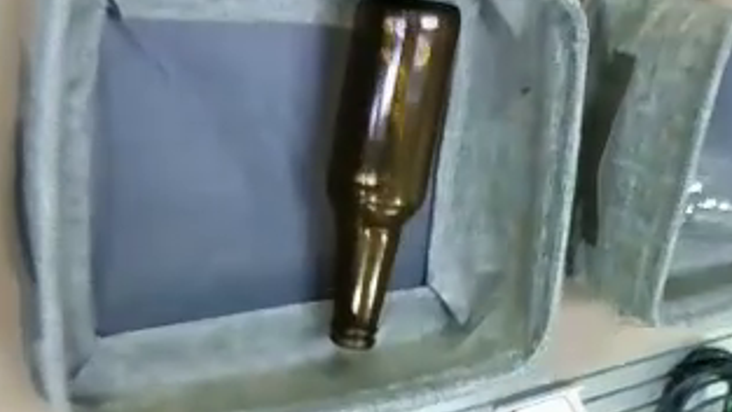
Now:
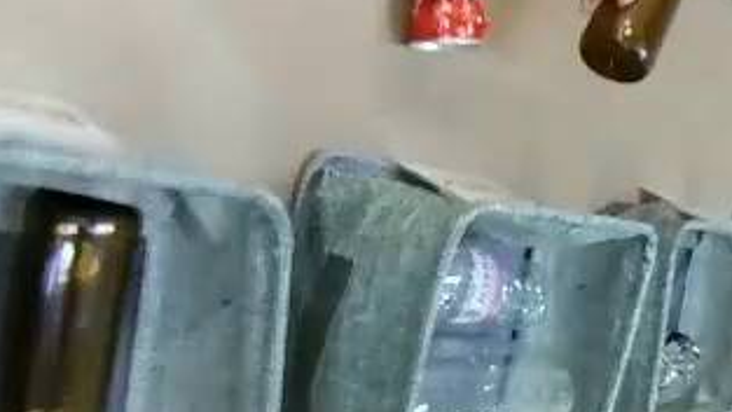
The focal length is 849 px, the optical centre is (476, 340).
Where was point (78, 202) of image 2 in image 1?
[404, 1]
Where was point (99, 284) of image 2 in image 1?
[427, 70]
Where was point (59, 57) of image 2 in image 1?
out of view
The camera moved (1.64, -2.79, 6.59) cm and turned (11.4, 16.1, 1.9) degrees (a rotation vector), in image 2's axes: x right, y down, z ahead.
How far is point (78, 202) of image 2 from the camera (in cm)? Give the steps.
Match in image 1: (404, 1)
Lens distortion: too large to triangulate
Depth by eye ≈ 32.7 cm
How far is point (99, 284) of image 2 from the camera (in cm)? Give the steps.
Match in image 1: (427, 70)
Lens distortion: too large to triangulate
Depth by eye ≈ 34.0 cm
